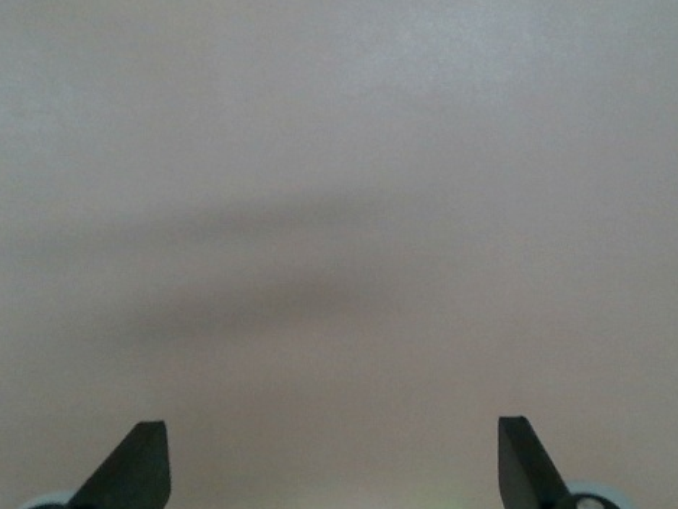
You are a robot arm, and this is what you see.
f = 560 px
From this vantage point, how far off is the point at 182,58? Measure in centimetres. Just the number.
=> 58.8
Is the camera more than 47 centimeters away from the point at 158,96?
=> Yes
Give me the depth of the point at 20,463. Measure in centimetres. Just the number.
=> 72.0
I'm checking: the point at 362,327 further than 100 centimeters from the camera?
=> No
what depth is the point at 599,343 at
Measure in centimetres. Just the number.
=> 63.4
How far into the scene is the point at 25,198, counting from the camera? Measure in centimetres. Just the number.
=> 63.8
the depth at the point at 6,191? Measure in centimetres. Just the number.
=> 63.7
